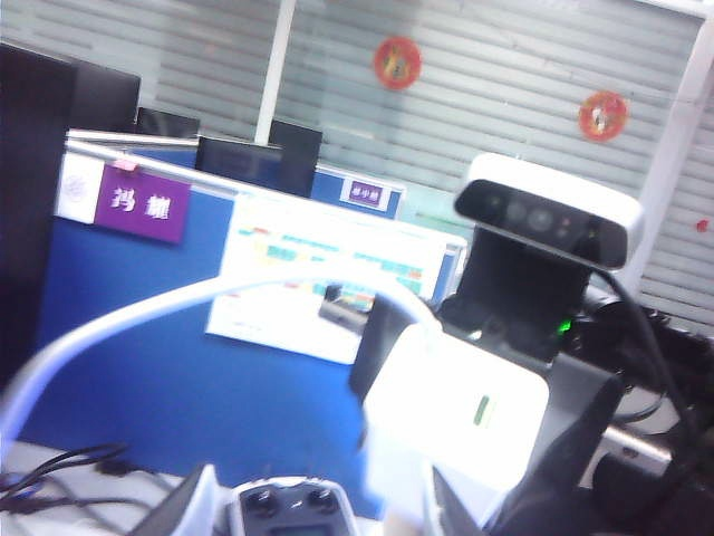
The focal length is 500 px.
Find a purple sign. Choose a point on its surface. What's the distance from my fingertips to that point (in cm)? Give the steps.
Where the fingertips would meet: at (317, 472), depth ≈ 9.5 cm
Purple sign: at (142, 203), depth ≈ 63.4 cm
Ahead = object depth - fingertip depth = 63.4 - 9.5 = 53.9 cm
Right of the fingertips ≈ -27.0 cm
Down from the fingertips ≈ -12.0 cm
Total distance = sqrt(ahead^2 + right^2 + down^2) = sqrt(53.9^2 + (-27.0)^2 + (-12.0)^2) = 61.5 cm
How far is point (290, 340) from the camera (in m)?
0.679
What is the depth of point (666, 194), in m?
1.554
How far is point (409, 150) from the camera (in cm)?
158.3
